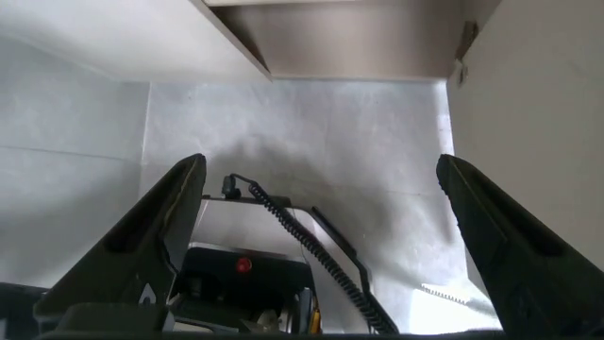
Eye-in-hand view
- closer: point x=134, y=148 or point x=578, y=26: point x=578, y=26
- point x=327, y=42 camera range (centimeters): 69.0
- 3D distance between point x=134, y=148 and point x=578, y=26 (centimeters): 98.3
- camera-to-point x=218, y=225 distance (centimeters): 61.4
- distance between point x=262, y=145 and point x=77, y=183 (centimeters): 46.4
